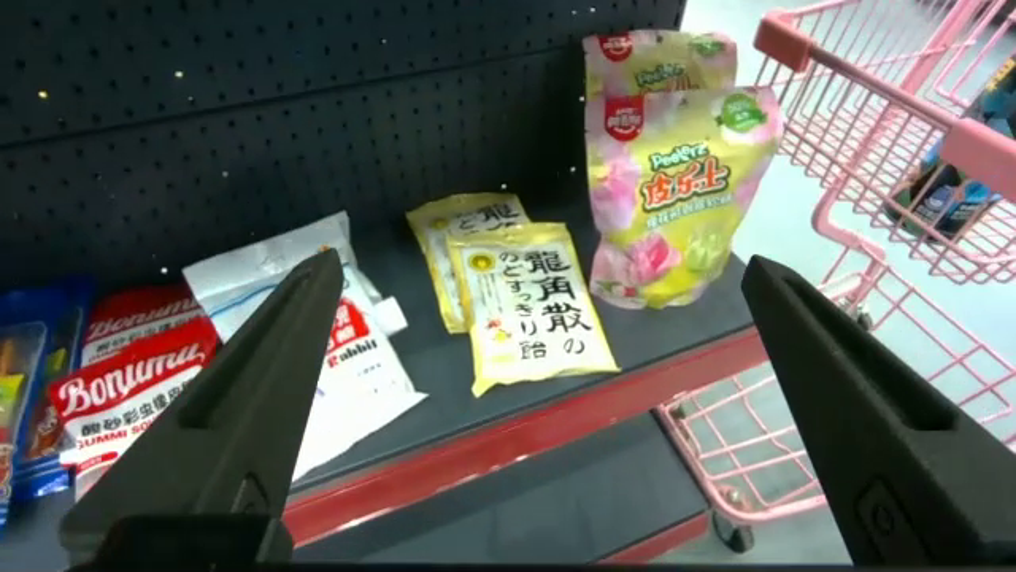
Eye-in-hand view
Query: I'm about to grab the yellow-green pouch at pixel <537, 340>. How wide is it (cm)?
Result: roughly 12.0 cm
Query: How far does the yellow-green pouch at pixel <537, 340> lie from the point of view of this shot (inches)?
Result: Estimated at 18.5 in.
